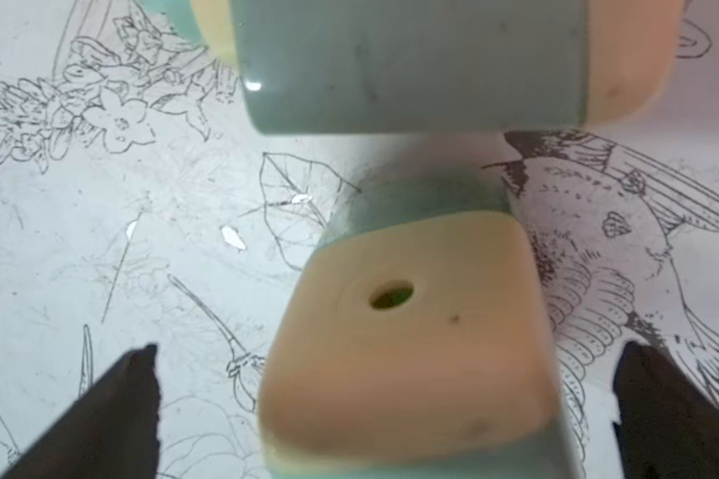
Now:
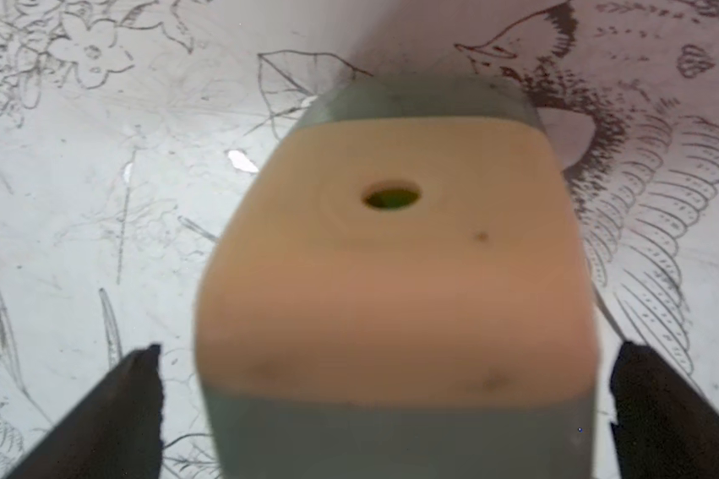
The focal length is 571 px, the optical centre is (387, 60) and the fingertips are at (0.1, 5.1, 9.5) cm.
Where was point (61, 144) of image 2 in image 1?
[77, 194]
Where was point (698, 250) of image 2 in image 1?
[601, 378]
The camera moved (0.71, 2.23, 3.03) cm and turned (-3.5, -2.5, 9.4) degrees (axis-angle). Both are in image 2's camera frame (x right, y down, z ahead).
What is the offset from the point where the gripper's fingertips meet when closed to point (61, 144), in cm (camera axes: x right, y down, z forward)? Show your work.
Match in image 1: (77, 194)
Lens distortion: small
Corrected for the turn = (77, 194) rotated by (3.5, 2.5, -9.4) degrees = (135, 200)
Disparity in x = 135 - 61 = 74 px
Pixels from centre = 135 - 387 = -252 px
Depth = (focal length · move right - pixels from centre · move ahead) / disparity = (571 · 0.71 - (-252) · 3.03) / 74 = (405.41 - (-763.56)) / 74 = 1168.97 / 74 = 15.8 cm
Right of the camera = (x - centre x) · depth / focal length = (61 - 387) · 15.8 / 571 = -9.0 cm
Down from the camera = (y - centre y) · depth / focal length = (144 - 60) · 15.8 / 571 = 2.3 cm
Offset = (right, down, depth) - fingertips = (-9.0, 2.3, 15.8) - (0.1, 5.1, 9.5) = (-9.1, -2.8, 6.3) cm
Between the fingers? no
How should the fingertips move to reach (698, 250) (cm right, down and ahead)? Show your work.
Match in image 1: (601, 378)
Lens distortion: small, but non-square pixels can throw off triangulation
Depth by eye ≈ 14.4 cm
Right of the camera ≈ 7.9 cm
Down from the camera ≈ 4.5 cm
Offset = (right, down, depth) - fingertips = (7.9, 4.5, 14.4) - (0.1, 5.1, 9.5) = (7.8, -0.6, 4.9) cm
Between the fingers? no
